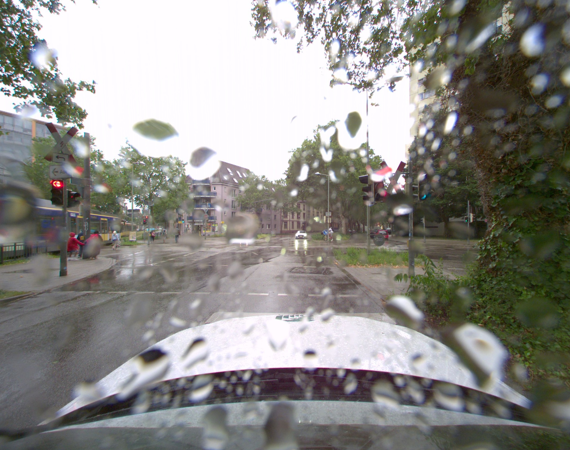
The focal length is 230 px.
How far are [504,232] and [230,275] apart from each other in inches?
1843

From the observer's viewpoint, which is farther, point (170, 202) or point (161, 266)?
point (170, 202)

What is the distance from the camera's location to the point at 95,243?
41.1 feet

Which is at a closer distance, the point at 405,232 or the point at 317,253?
the point at 317,253

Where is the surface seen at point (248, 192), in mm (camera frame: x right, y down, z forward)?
(-8708, -7679, 55994)

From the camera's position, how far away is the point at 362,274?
737 centimetres

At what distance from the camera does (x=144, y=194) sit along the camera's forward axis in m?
35.7

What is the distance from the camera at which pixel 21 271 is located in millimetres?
9188

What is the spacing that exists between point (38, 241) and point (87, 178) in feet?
31.8

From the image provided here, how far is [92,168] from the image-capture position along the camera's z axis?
8236 mm

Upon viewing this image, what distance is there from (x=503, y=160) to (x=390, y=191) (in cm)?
2974

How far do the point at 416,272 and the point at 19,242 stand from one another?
1795 centimetres

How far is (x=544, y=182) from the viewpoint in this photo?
72.0 feet

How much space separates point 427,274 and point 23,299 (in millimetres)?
10583

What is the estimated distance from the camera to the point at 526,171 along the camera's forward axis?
23.2 meters

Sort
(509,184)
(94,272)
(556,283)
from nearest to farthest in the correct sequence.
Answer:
(556,283)
(94,272)
(509,184)

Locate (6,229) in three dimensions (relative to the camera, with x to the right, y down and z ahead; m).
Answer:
(-13.83, 0.22, 11.96)

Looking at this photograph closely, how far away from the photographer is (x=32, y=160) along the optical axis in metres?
7.52

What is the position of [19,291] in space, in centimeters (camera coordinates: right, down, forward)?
(-640, 160, 580)

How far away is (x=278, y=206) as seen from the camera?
6412cm

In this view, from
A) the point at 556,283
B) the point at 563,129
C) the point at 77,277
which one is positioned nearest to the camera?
the point at 563,129

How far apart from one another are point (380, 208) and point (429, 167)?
171 cm

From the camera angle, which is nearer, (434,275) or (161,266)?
(434,275)
